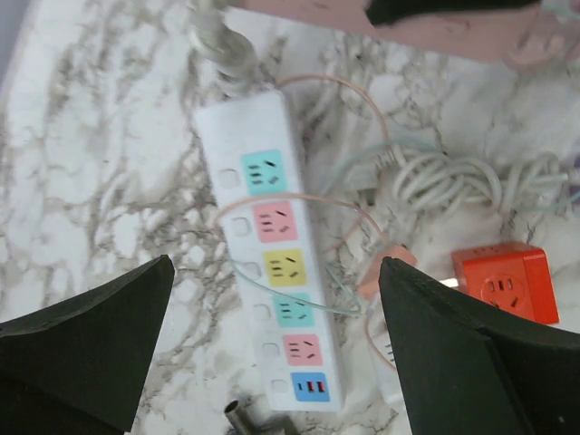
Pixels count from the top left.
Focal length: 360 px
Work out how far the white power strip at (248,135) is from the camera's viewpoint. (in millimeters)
282
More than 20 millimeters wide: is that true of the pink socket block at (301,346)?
Yes
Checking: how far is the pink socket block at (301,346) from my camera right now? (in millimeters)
329
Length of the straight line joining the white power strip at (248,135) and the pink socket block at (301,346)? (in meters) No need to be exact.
0.19
